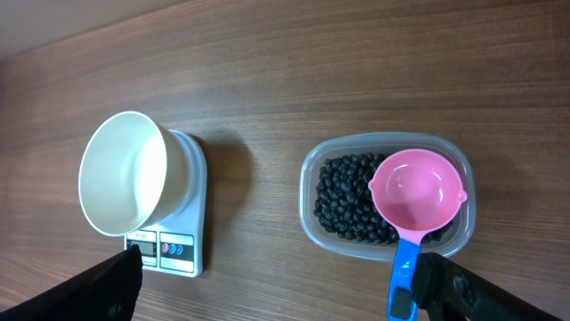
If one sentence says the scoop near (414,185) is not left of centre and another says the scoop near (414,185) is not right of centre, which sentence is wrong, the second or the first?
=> The second
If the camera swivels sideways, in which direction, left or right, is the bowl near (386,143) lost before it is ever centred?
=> Left
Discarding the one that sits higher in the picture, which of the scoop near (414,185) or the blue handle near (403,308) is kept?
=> The blue handle
